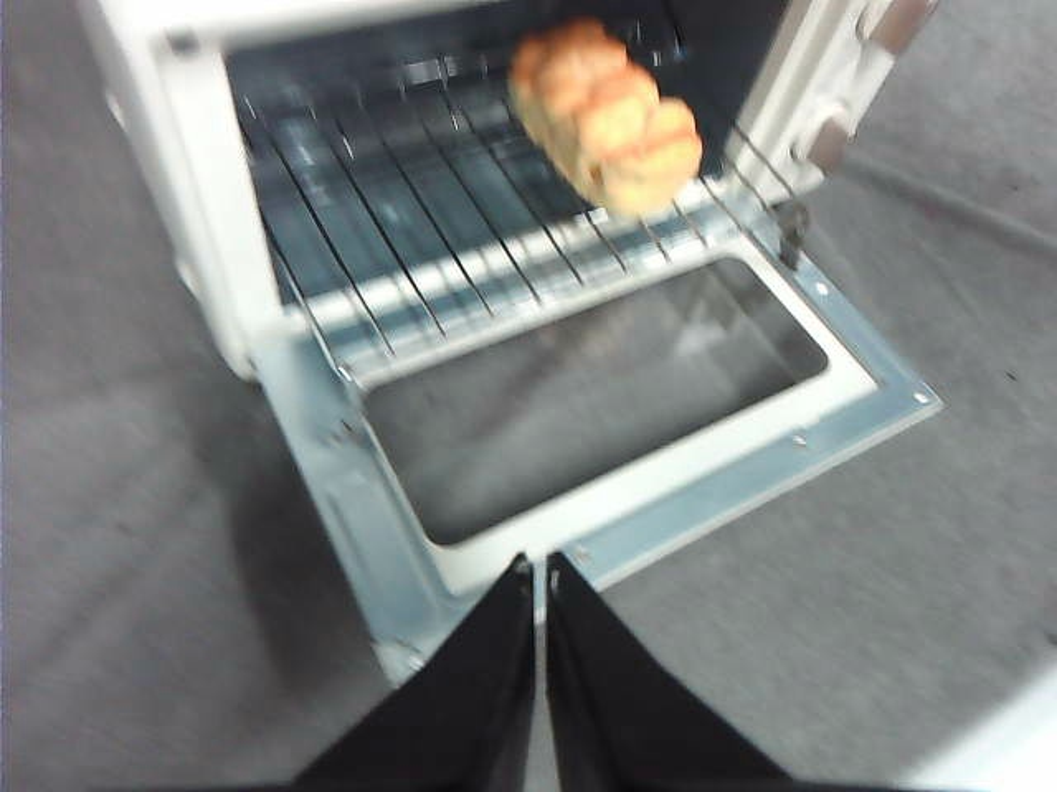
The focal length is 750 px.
Q: how long is the thing, the bread @ <610, 116>
Report lengths in metres.
A: 0.104
Q: Say the depth of the bread @ <610, 116>. Report lengths in metres.
A: 0.333
